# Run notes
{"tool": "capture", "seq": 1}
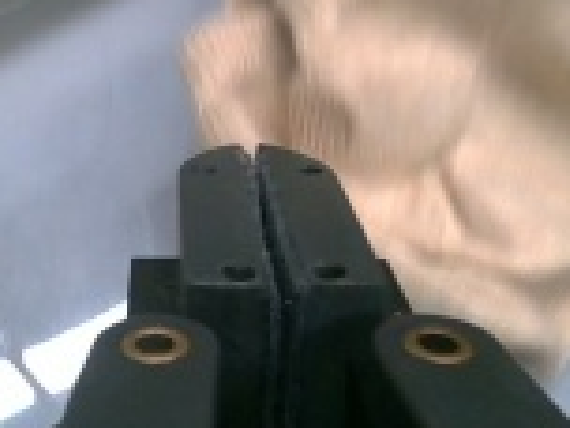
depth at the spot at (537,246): 12.0 cm
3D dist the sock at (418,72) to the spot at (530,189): 2.4 cm
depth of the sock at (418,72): 12.6 cm
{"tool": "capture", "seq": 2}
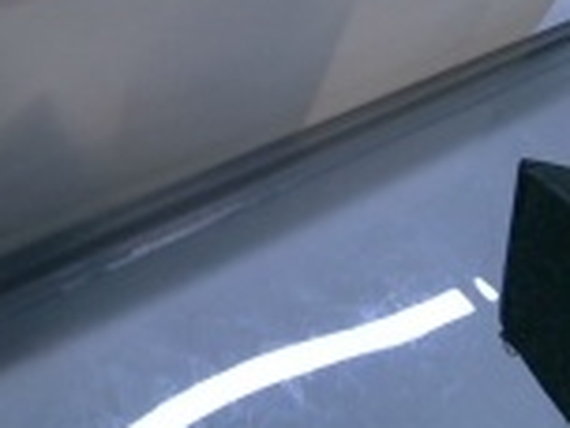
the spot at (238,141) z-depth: 19.0 cm
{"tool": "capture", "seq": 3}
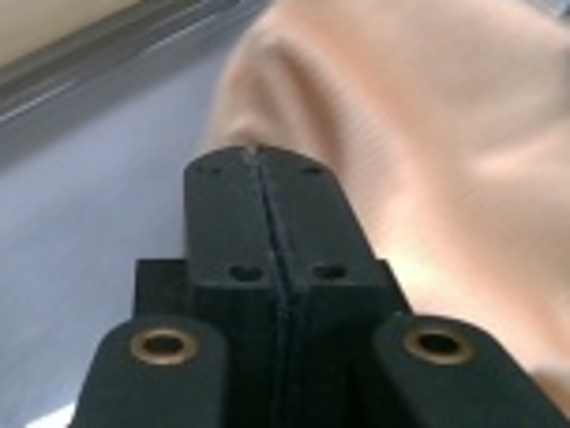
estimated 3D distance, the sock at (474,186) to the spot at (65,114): 8.8 cm
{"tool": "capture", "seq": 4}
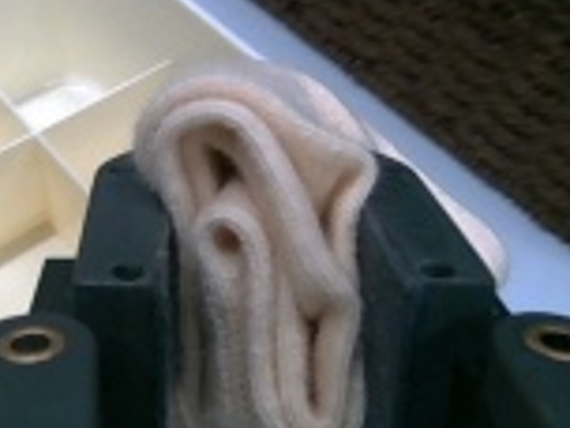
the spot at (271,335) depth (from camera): 9.0 cm
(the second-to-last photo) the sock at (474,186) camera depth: 13.9 cm
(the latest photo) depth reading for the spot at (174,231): 9.2 cm
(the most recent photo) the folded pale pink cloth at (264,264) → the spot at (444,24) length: 23.9 cm
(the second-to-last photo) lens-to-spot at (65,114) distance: 17.4 cm
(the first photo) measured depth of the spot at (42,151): 14.4 cm
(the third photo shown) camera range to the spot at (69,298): 15.1 cm
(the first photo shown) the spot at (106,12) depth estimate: 16.3 cm
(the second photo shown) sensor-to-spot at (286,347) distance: 17.2 cm
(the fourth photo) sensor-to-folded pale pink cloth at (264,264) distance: 9.0 cm
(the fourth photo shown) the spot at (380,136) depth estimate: 34.0 cm
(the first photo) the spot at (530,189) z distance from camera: 12.9 cm
